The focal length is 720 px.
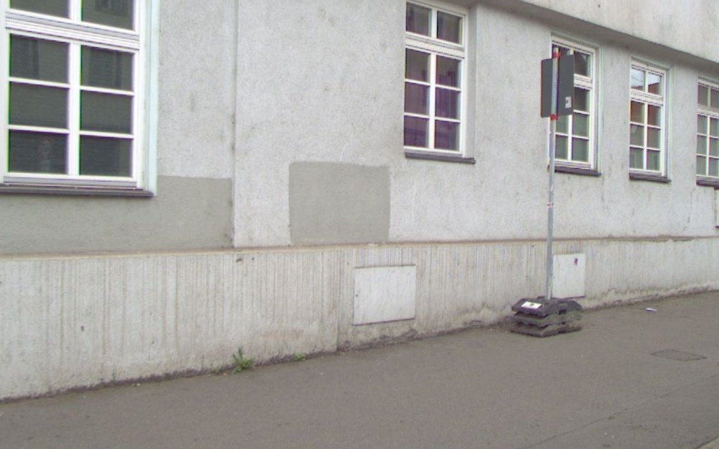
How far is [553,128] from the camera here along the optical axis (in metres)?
8.80

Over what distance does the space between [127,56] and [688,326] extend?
263 inches

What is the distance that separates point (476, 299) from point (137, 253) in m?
3.97

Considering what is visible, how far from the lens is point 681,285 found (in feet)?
35.6

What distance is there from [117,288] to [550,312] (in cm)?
453

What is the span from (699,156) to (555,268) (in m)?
4.31

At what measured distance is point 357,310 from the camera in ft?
22.3

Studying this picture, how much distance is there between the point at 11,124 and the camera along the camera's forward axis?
497cm

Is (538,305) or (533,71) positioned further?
(533,71)

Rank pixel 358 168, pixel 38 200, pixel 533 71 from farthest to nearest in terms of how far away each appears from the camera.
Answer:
1. pixel 533 71
2. pixel 358 168
3. pixel 38 200

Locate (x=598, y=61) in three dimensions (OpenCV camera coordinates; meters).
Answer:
(3.22, -2.11, 9.74)

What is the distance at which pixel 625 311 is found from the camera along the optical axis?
9.29m

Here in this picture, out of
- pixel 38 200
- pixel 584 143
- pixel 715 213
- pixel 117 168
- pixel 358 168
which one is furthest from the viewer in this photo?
pixel 715 213

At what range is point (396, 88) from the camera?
7.23 meters

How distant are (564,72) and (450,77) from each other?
4.13 feet

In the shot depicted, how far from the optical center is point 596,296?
9.48 metres

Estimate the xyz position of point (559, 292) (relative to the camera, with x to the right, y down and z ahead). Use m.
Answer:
(2.46, 0.81, 8.89)

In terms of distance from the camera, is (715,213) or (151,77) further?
(715,213)

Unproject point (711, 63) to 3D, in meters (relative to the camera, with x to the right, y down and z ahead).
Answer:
(5.65, -2.50, 11.63)

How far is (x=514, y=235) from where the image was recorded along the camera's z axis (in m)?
8.47

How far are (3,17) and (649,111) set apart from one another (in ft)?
29.2

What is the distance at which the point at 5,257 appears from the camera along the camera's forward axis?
4740mm
